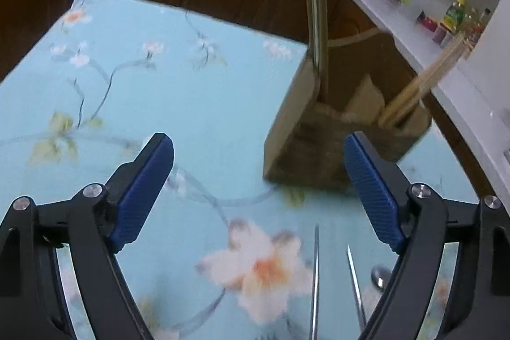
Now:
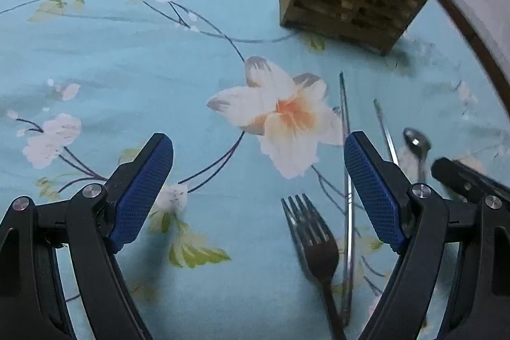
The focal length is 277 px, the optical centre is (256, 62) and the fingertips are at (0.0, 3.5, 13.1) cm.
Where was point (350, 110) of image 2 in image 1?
[321, 262]
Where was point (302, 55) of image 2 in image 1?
[281, 212]
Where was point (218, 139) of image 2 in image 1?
[203, 296]
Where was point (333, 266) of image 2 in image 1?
out of view
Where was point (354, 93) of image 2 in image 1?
[328, 244]
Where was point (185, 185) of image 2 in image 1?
[175, 330]
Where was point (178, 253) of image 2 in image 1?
out of view
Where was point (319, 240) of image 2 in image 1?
out of view
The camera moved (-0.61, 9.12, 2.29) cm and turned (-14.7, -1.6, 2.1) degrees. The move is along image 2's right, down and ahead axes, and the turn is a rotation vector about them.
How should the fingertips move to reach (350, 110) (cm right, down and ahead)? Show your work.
In image 1: (321, 262)
Lens distortion: too large to triangulate
Estimated depth ≈ 23.3 cm
Right of the camera ≈ 8.3 cm
Down from the camera ≈ 4.2 cm
From the fingertips = (right, down, depth) - fingertips = (8.3, 4.2, 23.3) - (0.0, 3.5, 13.1) = (8.3, 0.7, 10.2) cm
Would the fingertips close on that exact spot? no
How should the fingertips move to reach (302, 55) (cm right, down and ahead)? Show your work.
In image 1: (281, 212)
Lens distortion: too large to triangulate
Estimated depth ≈ 26.4 cm
Right of the camera = (x - centre x) · depth / focal length = (302 - 256) · 26.4 / 277 = 4.4 cm
Down from the camera = (y - centre y) · depth / focal length = (55 - 62) · 26.4 / 277 = -0.7 cm
From the fingertips = (right, down, depth) - fingertips = (4.4, -0.7, 26.4) - (0.0, 3.5, 13.1) = (4.4, -4.2, 13.3) cm
Would the fingertips close on that exact spot? no
